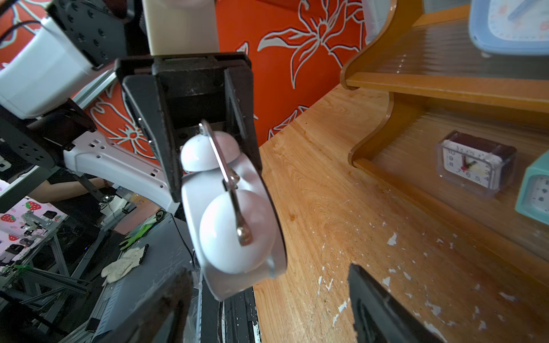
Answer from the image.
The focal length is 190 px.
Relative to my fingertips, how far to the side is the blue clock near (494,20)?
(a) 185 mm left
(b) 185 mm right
b
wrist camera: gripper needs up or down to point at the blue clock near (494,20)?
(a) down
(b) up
b
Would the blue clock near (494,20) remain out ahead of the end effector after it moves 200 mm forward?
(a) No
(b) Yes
a
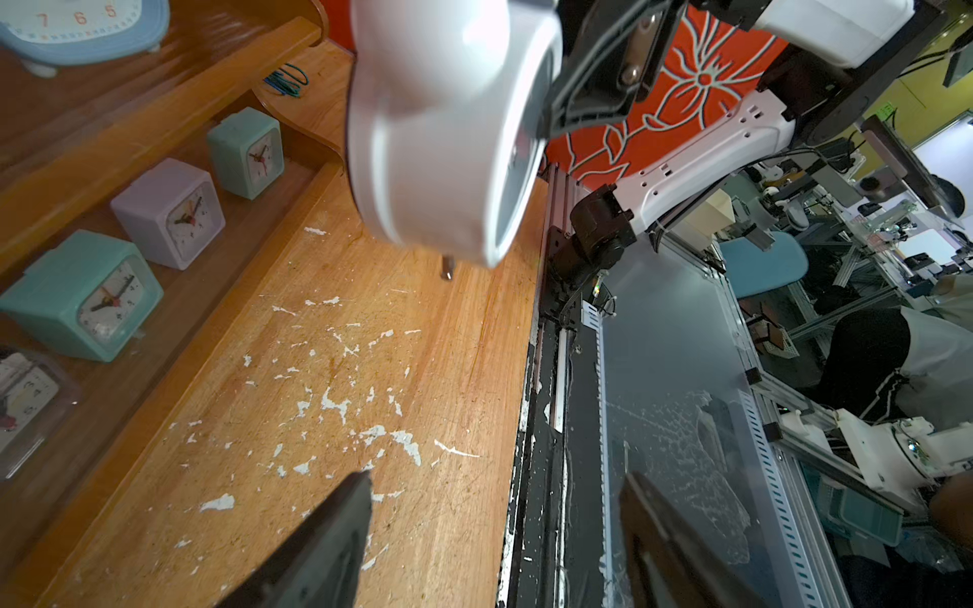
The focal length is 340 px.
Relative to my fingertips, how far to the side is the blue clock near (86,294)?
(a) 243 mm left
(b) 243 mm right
a
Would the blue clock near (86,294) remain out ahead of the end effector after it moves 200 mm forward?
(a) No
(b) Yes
a
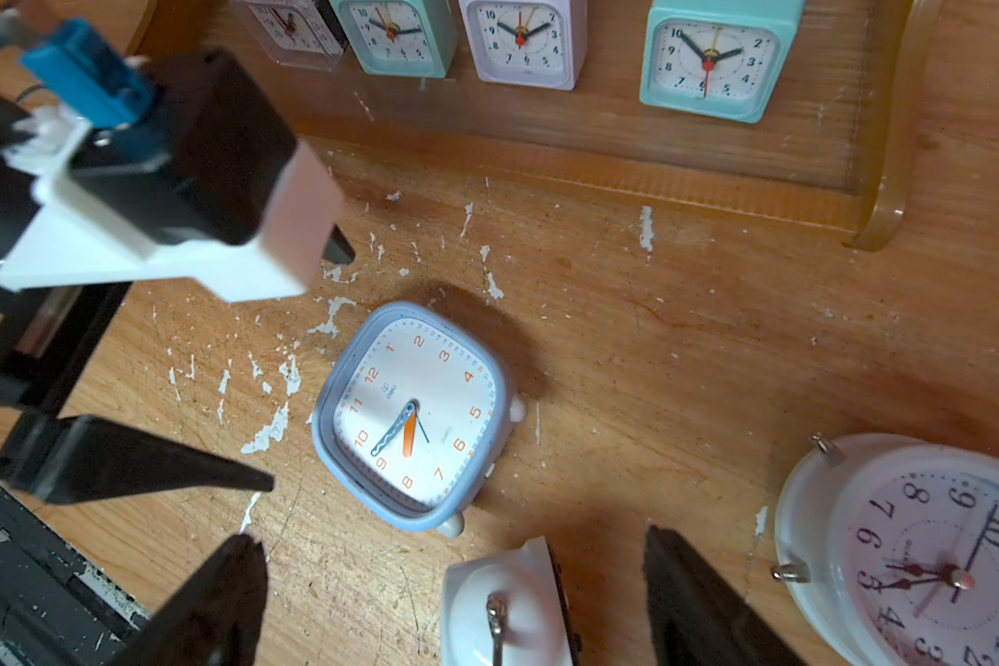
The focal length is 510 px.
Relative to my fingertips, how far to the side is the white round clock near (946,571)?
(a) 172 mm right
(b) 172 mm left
a
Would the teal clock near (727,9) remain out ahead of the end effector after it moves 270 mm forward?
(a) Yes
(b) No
b
